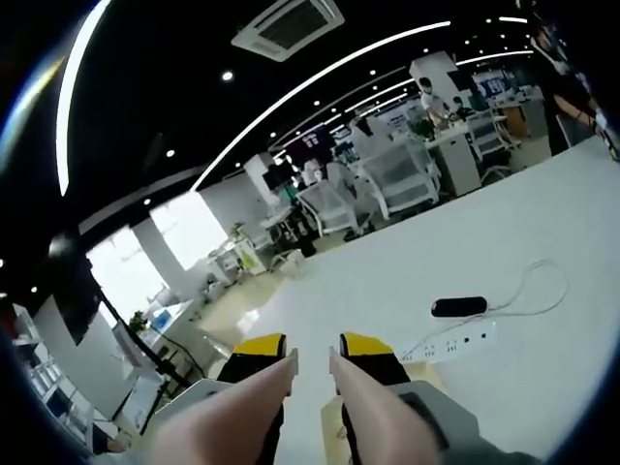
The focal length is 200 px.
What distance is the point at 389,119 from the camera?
4632 mm

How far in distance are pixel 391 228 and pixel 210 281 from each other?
4.703m

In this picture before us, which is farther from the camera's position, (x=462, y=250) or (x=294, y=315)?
(x=294, y=315)

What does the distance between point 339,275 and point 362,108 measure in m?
5.807

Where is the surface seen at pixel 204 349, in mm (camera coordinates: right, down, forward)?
(-1251, 1258, 1885)

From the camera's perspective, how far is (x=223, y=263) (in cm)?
418.0

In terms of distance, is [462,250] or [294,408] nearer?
[294,408]

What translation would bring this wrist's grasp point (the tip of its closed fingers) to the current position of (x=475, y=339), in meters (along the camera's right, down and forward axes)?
(0.262, 0.112, 0.107)

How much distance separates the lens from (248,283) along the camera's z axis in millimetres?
3770

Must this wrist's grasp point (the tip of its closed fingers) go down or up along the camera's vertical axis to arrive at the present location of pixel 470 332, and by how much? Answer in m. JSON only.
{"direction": "down", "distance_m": 0.106}

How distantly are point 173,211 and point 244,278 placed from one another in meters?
2.517

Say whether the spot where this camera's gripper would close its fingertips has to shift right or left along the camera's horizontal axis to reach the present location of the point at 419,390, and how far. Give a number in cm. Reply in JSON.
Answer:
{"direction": "right", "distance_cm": 2.7}

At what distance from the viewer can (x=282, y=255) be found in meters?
3.781

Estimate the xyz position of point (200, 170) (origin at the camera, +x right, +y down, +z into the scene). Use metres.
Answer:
(-2.634, -1.637, 4.053)

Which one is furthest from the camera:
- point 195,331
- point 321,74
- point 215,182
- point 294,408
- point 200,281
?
point 215,182

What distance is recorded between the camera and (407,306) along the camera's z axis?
40.9cm

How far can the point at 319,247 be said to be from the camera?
337.5cm

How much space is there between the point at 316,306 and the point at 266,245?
10.112ft

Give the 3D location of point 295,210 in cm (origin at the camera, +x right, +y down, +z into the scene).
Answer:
(-33.6, -57.5, 394.9)

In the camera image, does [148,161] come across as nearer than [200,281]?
Yes

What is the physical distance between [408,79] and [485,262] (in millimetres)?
6027

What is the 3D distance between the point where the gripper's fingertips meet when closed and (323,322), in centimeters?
44.1

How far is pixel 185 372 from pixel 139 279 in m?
2.477

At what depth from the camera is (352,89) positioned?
408.0 cm

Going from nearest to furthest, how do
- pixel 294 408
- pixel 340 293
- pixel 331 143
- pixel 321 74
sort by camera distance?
pixel 294 408 → pixel 340 293 → pixel 331 143 → pixel 321 74

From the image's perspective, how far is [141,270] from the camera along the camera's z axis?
10.578 feet

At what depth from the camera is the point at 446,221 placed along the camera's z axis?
0.586 meters
